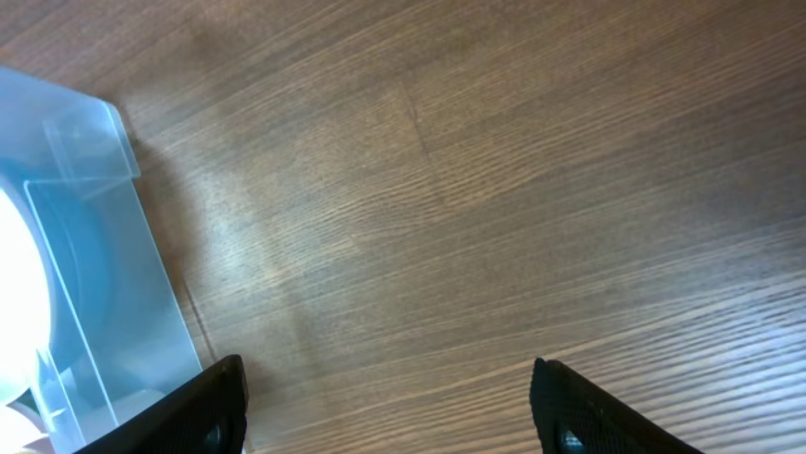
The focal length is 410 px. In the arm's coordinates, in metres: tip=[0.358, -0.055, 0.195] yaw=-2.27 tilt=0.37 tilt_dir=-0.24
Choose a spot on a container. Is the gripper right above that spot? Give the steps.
Container: at (105, 346)
Where the gripper would land: (450, 246)
Gap right in the image ~ -0.206 m
Gap up in the image ~ -0.055 m
Image right, in the arm's axes = (cos(yaw), sin(yaw)) = (cos(-2.27), sin(-2.27)) = (-0.644, -0.765)
Image up, in the arm's axes = (-sin(yaw), cos(yaw)) = (0.765, -0.644)
Move = gap right * image right + gap up * image up = -0.206 * (-0.644, -0.765) + (-0.055) * (0.765, -0.644) = (0.091, 0.193) m
New position = tip + move = (0.358, -0.055) + (0.091, 0.193) = (0.449, 0.138) m
Length of the move = sqrt(0.091**2 + 0.193**2) = 0.213 m
Lined up (within 0.02 m)? 0.213 >= 0.02, so no
